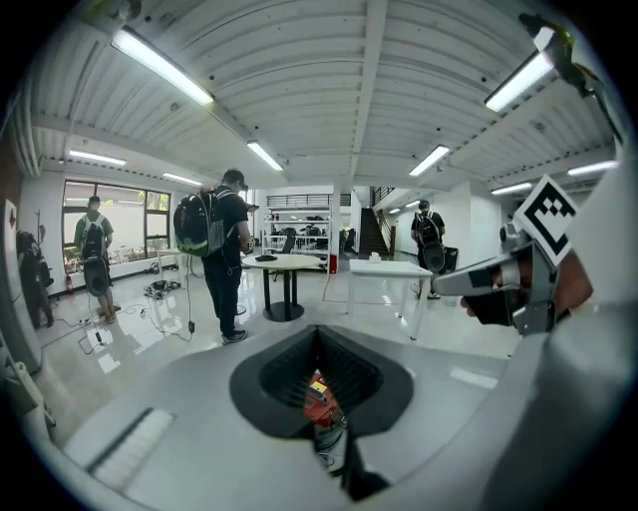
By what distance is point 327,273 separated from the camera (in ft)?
12.200

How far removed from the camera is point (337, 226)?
4.026m

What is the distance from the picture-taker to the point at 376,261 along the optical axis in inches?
61.95

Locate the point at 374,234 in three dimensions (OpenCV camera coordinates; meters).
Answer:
(1.999, -0.795, 5.060)

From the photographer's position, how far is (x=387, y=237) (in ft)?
16.629

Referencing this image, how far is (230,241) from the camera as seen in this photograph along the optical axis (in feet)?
3.457

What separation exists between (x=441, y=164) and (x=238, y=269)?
3798 mm

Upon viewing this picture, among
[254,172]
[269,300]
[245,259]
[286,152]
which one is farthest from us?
[254,172]

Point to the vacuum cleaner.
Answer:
[316,399]

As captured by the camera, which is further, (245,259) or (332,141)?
(332,141)

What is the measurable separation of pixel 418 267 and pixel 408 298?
1172 mm

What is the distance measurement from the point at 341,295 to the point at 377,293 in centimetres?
65.1

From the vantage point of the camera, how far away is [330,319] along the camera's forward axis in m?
1.701

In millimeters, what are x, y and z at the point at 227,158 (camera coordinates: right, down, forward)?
(-1934, -2139, 2653)

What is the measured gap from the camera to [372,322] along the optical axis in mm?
1626

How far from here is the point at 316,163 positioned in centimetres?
317.6

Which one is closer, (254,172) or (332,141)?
(332,141)

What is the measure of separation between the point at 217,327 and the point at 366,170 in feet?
14.244
